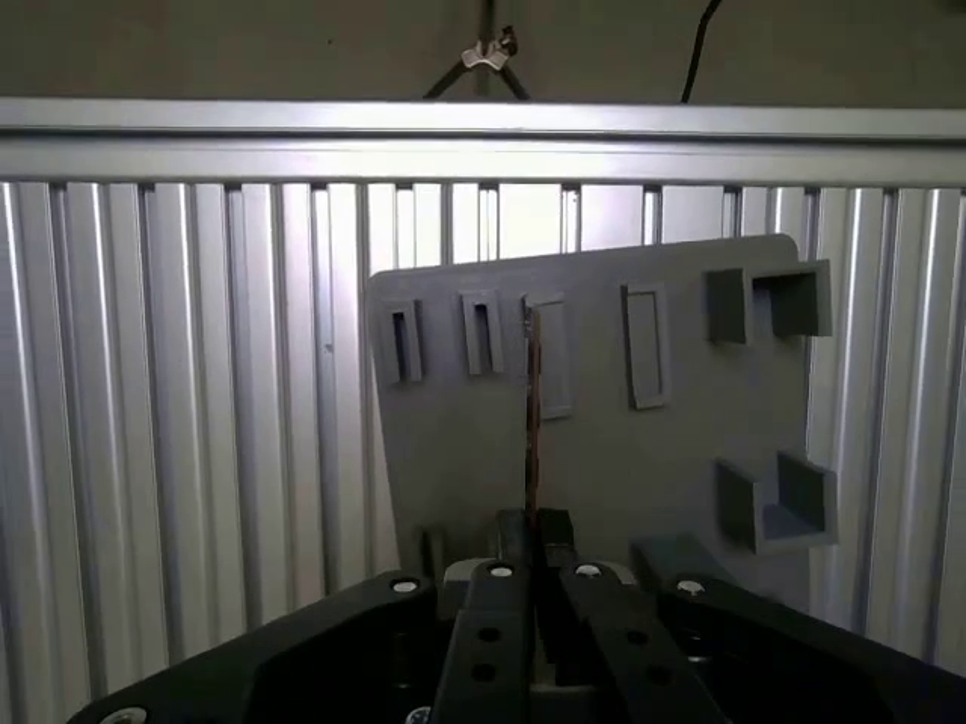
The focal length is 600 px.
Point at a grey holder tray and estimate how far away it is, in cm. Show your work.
Position in the image: (672, 385)
Edges: (384, 434), (804, 421)
Size in the image = √((804 − 384)² + (434 − 421)²) = 420 px
Actual size ≈ 20.7 cm
Distance = focal length × actual size ÷ size in the image = 600 × 20.7 ÷ 420 = 29.6 cm
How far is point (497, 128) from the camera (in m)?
0.277
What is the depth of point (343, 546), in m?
0.296
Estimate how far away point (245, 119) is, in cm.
27.0
